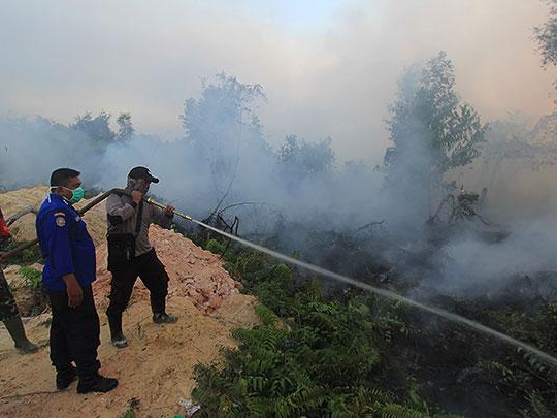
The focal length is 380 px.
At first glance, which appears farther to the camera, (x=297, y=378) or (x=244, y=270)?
(x=244, y=270)

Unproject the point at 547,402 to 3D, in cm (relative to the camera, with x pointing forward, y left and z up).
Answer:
(449, -326, -234)

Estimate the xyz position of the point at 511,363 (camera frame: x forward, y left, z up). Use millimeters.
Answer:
(5095, -3193, -2122)

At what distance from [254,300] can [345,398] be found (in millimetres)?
2660

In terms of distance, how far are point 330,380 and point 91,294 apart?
244cm

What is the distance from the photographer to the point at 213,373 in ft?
11.8

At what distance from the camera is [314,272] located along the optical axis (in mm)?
8088

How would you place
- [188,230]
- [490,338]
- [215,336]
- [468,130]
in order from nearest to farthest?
[215,336] → [490,338] → [188,230] → [468,130]

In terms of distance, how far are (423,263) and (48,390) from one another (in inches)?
314

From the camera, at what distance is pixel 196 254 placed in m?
7.53

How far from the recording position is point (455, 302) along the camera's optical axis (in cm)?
679

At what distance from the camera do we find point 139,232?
4.09m

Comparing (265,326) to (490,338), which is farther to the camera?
(490,338)

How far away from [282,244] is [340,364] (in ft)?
23.3

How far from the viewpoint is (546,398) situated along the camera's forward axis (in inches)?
180

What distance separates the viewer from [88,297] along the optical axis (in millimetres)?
3410

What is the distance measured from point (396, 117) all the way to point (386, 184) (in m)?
3.15

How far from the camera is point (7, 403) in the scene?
3.44m

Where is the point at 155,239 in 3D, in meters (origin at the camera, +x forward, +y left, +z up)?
(7.66, 2.45, -0.62)

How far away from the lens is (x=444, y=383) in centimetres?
506

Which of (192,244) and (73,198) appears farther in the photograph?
(192,244)

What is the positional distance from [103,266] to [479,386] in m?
6.09

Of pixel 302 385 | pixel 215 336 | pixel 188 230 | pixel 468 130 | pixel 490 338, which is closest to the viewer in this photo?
pixel 302 385
